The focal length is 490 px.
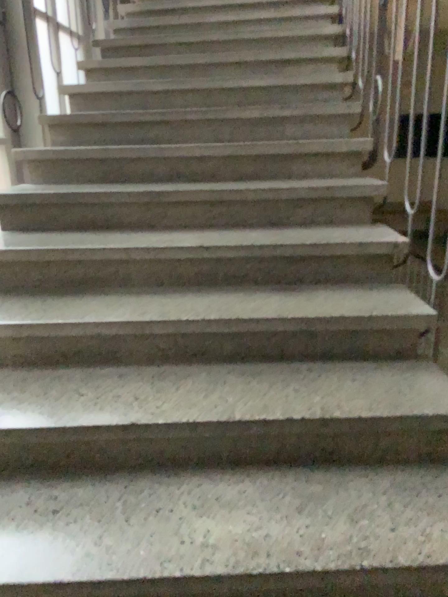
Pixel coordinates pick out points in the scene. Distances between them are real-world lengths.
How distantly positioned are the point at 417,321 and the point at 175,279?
0.82 meters

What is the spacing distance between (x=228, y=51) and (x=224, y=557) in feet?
9.53

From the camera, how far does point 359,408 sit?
4.12 feet

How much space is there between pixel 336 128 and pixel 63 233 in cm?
135

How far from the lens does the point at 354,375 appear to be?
1.42 m

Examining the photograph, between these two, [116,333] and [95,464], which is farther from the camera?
[116,333]

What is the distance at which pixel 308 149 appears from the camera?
214 cm

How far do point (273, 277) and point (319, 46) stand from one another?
1962 millimetres

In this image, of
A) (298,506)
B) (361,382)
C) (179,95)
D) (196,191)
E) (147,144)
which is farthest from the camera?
(179,95)

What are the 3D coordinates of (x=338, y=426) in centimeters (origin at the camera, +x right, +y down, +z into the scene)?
(29, 34, 123)

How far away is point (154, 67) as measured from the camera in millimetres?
2941

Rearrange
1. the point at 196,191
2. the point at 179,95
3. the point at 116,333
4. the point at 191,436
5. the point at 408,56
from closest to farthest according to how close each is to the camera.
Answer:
1. the point at 191,436
2. the point at 116,333
3. the point at 408,56
4. the point at 196,191
5. the point at 179,95

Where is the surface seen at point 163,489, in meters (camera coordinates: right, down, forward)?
(-0.15, 0.49, 1.21)

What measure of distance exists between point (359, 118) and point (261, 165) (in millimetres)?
553

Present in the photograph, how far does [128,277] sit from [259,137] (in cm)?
104

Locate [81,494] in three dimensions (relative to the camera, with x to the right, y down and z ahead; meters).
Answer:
(-0.35, 0.50, 1.20)

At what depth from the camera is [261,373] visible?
1443 millimetres

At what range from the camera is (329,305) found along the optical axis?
5.04 ft

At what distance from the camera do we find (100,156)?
229 centimetres

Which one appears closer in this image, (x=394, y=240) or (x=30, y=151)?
(x=394, y=240)

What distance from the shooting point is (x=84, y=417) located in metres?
1.25

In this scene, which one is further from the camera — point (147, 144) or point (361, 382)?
point (147, 144)

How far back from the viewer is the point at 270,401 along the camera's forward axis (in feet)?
4.25
